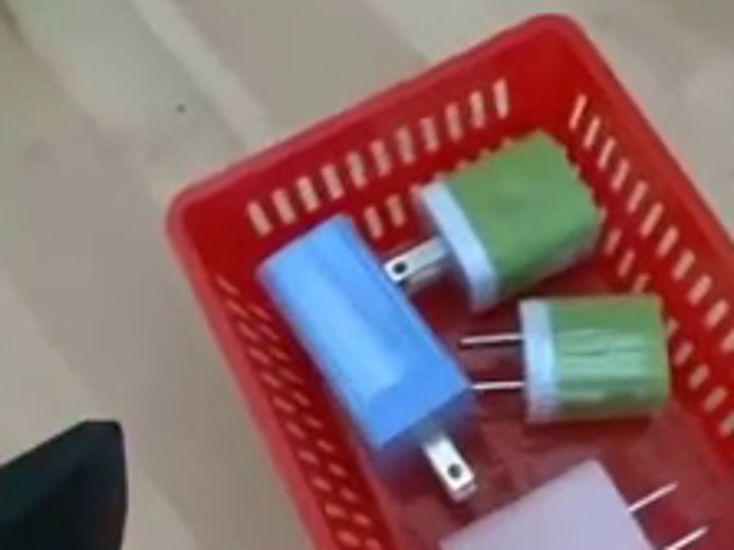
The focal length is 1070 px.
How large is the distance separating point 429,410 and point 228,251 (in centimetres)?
6.7

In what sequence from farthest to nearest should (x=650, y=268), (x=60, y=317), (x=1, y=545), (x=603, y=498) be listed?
(x=60, y=317) > (x=650, y=268) > (x=603, y=498) > (x=1, y=545)

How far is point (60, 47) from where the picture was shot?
35.1 centimetres

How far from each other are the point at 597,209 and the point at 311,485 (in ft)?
0.358

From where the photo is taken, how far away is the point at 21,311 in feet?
1.042

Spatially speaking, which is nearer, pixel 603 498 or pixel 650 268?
pixel 603 498

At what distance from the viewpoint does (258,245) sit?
27.9cm

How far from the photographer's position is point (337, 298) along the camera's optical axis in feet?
0.847

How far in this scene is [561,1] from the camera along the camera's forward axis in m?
0.337

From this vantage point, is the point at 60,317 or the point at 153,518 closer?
the point at 153,518

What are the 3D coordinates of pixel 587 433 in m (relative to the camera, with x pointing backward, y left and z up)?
(-0.284, -0.058, -0.042)

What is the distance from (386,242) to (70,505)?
0.217 meters

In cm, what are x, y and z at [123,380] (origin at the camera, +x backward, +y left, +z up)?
(-30.6, 7.0, -3.0)

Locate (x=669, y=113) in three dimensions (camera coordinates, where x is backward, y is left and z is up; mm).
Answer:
(-320, -90, 48)

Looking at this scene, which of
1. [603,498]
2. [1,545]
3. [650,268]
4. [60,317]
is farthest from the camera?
[60,317]

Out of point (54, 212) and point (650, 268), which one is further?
point (54, 212)

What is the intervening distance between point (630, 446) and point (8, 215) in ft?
0.646

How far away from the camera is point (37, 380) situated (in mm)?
309

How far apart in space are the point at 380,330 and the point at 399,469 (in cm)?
4.9

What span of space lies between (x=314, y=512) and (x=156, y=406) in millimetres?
89

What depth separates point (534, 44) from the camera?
26.9 cm

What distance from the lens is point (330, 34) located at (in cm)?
34.2

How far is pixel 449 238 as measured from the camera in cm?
27.4
